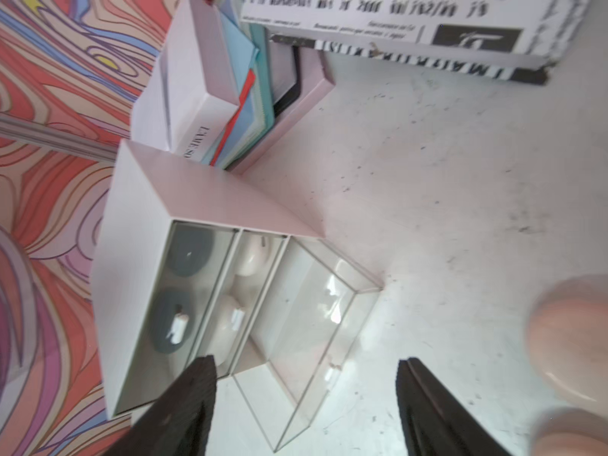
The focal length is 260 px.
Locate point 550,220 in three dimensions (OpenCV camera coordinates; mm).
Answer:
(145, -4, 146)

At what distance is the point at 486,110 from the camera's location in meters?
0.174

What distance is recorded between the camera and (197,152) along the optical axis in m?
0.363

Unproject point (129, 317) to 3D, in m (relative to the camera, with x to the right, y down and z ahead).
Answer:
(-0.125, 0.060, 0.187)

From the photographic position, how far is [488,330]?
0.160m

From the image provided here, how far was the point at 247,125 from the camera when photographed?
11.85 inches

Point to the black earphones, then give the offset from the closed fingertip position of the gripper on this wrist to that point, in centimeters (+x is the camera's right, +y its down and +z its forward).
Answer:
(186, 253), offset (-8.4, -3.4, 8.1)

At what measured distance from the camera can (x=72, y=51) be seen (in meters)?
0.450

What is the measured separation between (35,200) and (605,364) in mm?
866

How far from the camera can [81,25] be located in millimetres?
417

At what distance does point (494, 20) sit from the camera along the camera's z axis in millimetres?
135

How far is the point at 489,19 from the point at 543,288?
0.144 metres

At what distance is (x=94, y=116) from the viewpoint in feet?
1.927

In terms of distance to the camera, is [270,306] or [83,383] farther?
[83,383]

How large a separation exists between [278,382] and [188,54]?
0.382 meters

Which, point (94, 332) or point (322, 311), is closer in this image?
point (322, 311)

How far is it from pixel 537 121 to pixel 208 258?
9.19 inches

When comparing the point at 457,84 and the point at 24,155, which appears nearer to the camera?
the point at 457,84
